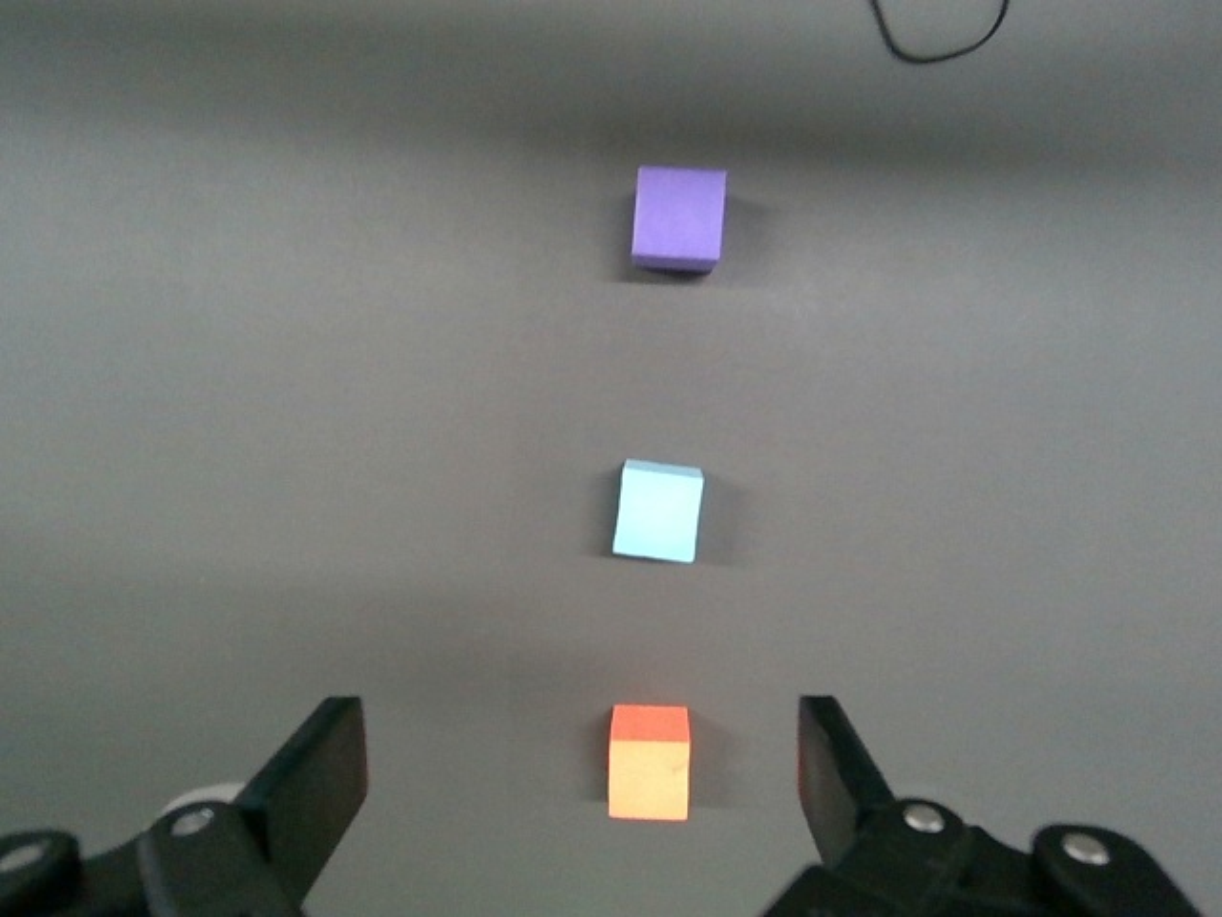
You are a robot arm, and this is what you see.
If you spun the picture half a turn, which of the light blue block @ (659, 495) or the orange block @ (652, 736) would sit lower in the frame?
the light blue block
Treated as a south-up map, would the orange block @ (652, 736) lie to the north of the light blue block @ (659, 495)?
yes
